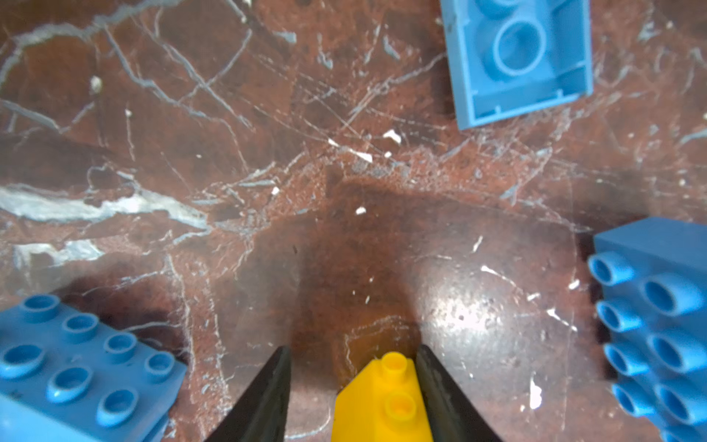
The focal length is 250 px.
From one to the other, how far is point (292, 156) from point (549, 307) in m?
0.106

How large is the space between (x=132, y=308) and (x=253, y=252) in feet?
0.185

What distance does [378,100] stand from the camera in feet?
0.263

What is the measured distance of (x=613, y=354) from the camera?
0.285 feet

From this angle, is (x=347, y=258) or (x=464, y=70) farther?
(x=347, y=258)

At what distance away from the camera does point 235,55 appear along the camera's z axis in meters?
0.080

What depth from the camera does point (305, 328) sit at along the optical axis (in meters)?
0.097

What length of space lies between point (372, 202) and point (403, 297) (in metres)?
0.036

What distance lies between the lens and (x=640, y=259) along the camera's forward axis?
7.0 centimetres

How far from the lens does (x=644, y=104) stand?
0.251 feet

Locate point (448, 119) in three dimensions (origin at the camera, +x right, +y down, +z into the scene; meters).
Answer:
(0.031, -0.030, 0.080)

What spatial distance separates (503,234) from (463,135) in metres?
0.035

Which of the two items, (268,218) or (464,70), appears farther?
(268,218)

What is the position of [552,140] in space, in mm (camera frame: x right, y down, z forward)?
(65, -24, 80)

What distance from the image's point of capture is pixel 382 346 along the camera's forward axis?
9.7cm

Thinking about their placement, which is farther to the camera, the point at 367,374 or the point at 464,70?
the point at 367,374

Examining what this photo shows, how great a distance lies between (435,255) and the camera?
89 mm

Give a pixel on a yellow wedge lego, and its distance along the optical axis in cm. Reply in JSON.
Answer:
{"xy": [382, 405], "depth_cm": 7.7}
